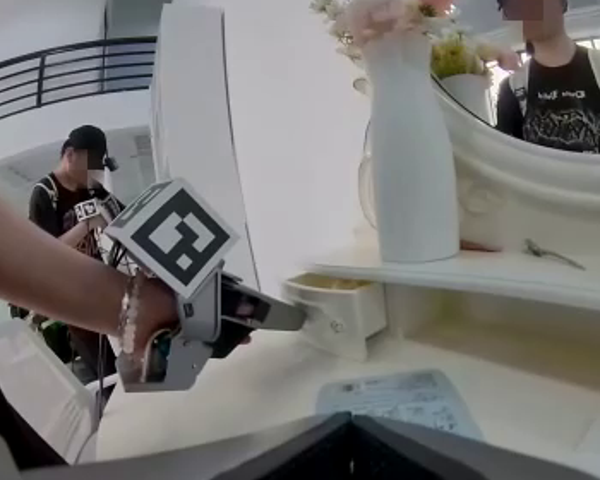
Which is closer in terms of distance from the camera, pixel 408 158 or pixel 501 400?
pixel 501 400

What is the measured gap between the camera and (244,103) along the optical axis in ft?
2.874

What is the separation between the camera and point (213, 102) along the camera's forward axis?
3.240 feet

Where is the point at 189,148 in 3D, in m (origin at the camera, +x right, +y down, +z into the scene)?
(-0.407, -0.338, 0.958)

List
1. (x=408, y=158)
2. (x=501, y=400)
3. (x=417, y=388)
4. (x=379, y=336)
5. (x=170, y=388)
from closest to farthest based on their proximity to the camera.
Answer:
(x=501, y=400)
(x=417, y=388)
(x=170, y=388)
(x=408, y=158)
(x=379, y=336)

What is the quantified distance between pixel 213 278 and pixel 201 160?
89.6 cm

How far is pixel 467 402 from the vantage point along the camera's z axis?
139 millimetres

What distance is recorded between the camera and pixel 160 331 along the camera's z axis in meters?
0.199

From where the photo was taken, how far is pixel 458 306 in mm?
282

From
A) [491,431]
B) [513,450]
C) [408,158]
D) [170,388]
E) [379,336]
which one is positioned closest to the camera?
[513,450]

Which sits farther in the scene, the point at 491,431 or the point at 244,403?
the point at 244,403

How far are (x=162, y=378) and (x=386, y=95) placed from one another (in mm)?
330

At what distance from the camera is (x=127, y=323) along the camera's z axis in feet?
0.631

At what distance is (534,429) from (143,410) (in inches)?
13.99

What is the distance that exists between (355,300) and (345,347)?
0.184 ft

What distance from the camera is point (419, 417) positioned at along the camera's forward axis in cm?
13.8

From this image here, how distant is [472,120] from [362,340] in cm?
26.4

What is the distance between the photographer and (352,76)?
0.406 metres

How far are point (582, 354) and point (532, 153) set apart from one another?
0.663 ft

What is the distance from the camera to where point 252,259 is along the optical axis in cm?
105.7

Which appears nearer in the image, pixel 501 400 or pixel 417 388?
pixel 501 400

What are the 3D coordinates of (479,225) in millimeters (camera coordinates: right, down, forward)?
(200, -24, 251)

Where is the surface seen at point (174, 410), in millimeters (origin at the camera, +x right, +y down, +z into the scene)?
(-135, 162, 223)
